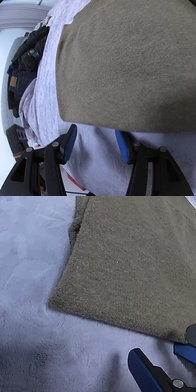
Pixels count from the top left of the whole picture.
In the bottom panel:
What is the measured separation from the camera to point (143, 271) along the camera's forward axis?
0.499ft

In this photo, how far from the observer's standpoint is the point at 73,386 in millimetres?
105

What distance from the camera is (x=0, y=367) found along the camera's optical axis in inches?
3.37

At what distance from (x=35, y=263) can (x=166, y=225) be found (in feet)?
0.61

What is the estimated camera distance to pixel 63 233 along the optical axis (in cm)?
12.8

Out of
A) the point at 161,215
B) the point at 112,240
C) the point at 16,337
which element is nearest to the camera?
the point at 16,337

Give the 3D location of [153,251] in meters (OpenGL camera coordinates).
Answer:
(0.063, 0.046, -0.168)

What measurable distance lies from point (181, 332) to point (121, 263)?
0.331 ft

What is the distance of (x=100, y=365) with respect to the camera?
0.12 meters

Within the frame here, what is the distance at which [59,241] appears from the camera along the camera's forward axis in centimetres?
12.4

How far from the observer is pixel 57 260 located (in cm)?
12.0

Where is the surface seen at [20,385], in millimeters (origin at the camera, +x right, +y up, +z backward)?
(-50, -64, -89)

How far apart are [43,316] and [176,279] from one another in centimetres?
15.3

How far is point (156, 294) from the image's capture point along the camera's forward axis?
154 mm

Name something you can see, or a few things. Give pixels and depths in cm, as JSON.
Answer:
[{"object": "brown knit garment", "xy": [146, 255], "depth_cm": 16.1}]

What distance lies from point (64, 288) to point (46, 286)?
0.043ft

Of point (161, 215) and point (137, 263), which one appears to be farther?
point (161, 215)

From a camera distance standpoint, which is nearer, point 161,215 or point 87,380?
point 87,380
